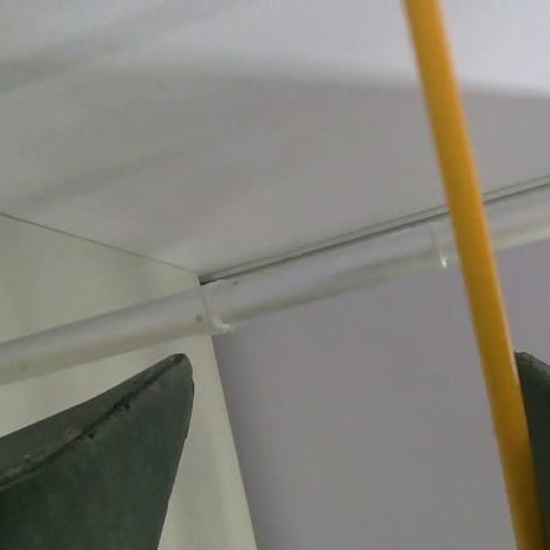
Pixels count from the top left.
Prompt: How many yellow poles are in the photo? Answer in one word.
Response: One

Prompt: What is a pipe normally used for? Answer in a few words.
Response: Carrying liquids, gases or cables

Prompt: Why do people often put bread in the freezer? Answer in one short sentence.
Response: Freezing bread keeps it from going mouldy for longer.

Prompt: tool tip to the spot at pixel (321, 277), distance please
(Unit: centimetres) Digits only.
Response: 11.5

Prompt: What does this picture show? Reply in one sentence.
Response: A tilted view of a pale ceiling corner with a white pipe running across it, a yellow pole in front, and dark gripper fingers at the edges.

